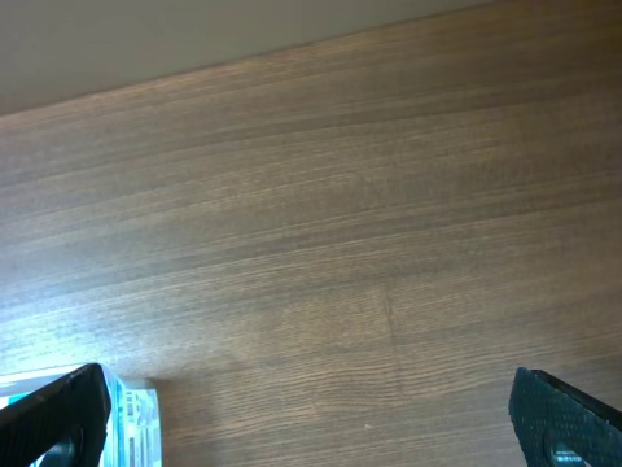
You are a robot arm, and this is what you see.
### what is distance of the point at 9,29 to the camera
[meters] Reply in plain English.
Close to 0.384 m.

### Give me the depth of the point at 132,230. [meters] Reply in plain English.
Close to 0.422 m.

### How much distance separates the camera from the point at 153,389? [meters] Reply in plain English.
Maybe 0.368 m.

